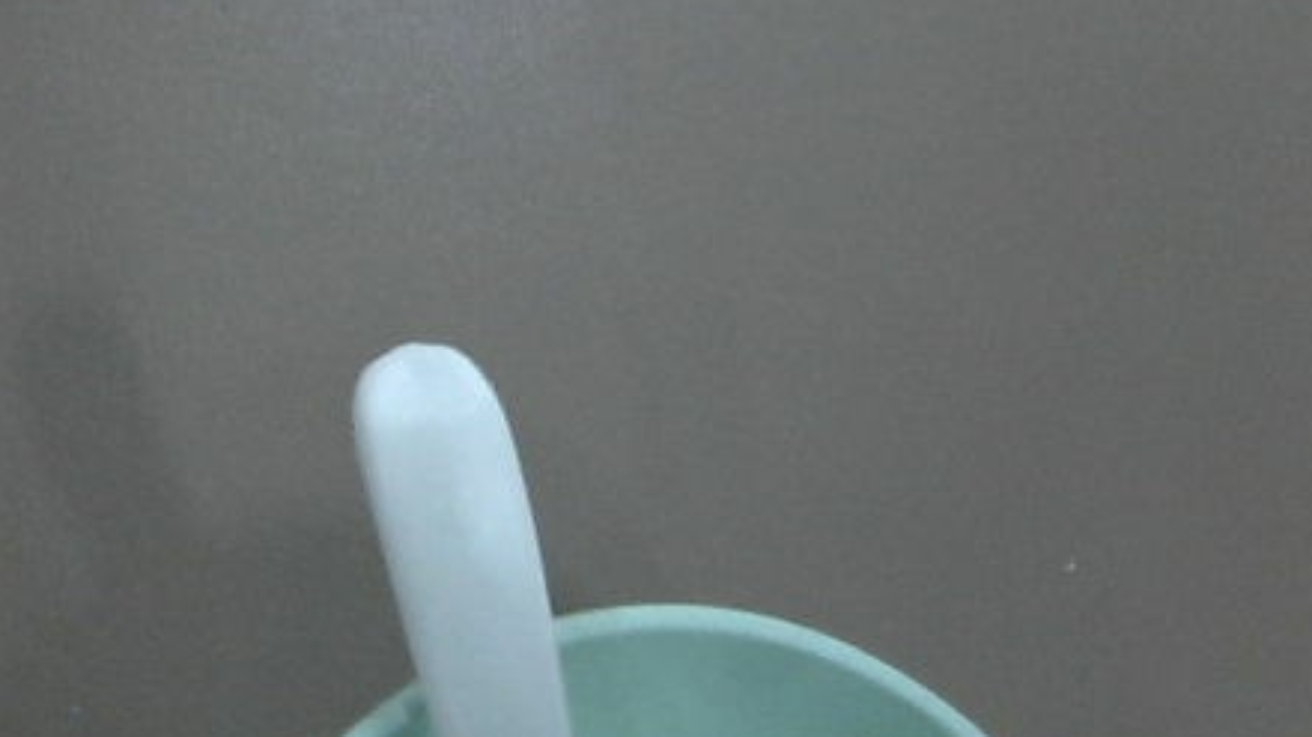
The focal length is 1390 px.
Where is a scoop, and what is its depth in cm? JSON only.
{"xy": [427, 419], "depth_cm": 17.0}
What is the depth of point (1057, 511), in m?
0.270
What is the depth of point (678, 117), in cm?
27.3
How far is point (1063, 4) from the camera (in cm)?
32.4
